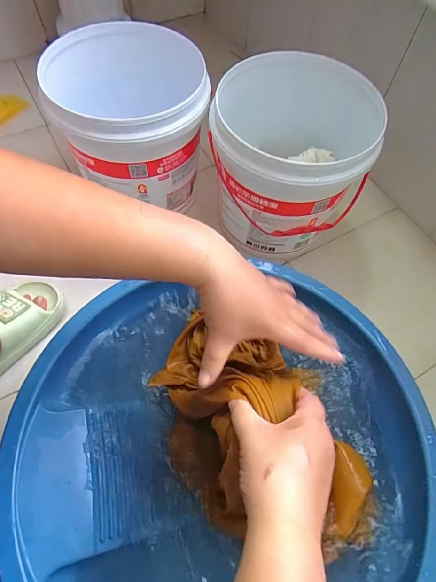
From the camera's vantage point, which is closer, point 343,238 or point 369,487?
point 369,487

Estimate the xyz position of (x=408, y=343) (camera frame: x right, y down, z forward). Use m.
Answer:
(0.388, 0.108, 0.708)

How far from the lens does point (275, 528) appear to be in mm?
206

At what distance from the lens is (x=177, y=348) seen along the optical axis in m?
0.49

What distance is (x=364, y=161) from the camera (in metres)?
0.49

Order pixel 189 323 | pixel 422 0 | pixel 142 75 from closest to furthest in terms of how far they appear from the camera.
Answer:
1. pixel 189 323
2. pixel 422 0
3. pixel 142 75

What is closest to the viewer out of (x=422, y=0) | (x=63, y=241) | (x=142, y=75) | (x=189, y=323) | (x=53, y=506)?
(x=63, y=241)

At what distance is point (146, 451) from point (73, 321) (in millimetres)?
193

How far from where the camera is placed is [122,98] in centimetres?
70.1

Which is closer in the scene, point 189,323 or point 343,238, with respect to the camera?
point 189,323

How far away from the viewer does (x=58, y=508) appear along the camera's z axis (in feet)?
1.25

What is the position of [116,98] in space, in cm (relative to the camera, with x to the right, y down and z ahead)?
(-20.4, -38.8, 70.0)

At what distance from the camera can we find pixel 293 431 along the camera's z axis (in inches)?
9.98

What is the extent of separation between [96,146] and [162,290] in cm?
24.3

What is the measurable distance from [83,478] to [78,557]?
0.07 meters

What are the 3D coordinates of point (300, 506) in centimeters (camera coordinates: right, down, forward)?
(5.1, 13.4, 21.6)

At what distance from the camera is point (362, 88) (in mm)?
576

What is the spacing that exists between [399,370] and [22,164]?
477mm

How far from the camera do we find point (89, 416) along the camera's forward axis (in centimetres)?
43.3

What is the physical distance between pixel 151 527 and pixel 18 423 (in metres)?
0.20

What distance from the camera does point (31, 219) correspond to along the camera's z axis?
247 mm

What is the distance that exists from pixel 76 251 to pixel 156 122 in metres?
0.32

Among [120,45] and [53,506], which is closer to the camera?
[53,506]
